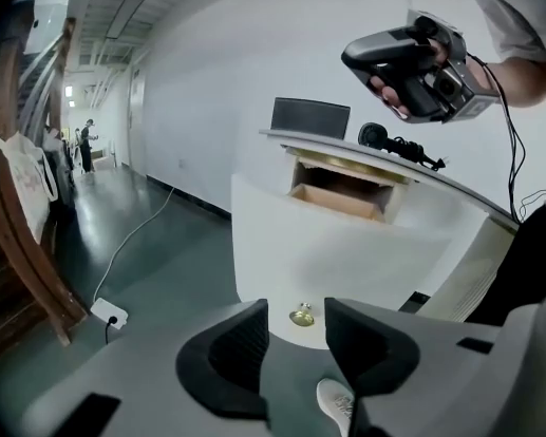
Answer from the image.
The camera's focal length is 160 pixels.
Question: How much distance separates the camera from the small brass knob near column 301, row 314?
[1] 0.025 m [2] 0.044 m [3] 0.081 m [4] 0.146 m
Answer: 4

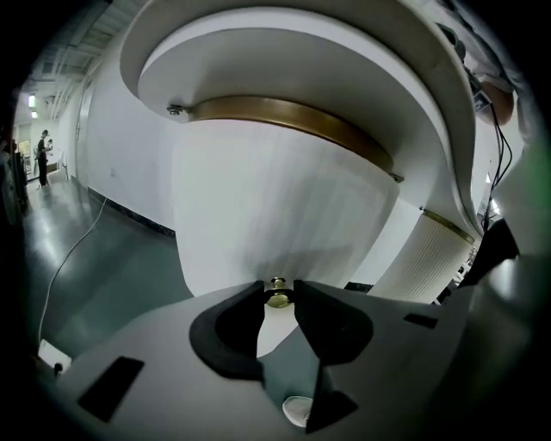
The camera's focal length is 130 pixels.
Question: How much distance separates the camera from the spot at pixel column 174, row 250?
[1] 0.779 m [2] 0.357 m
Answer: 1

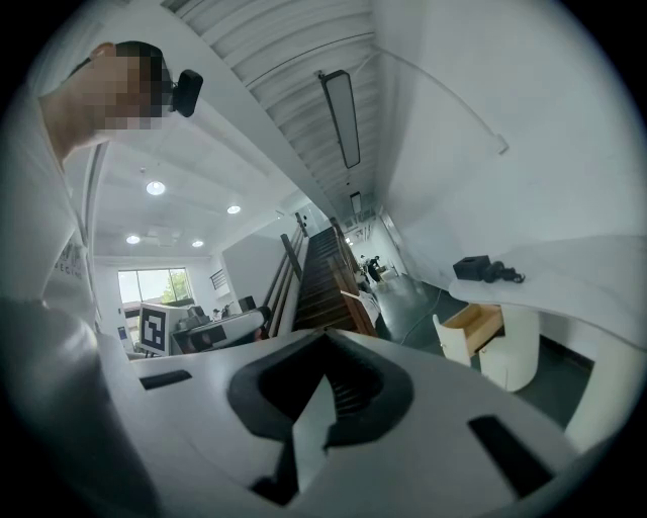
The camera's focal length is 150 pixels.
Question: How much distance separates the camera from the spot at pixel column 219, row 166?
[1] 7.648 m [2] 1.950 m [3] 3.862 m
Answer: 3

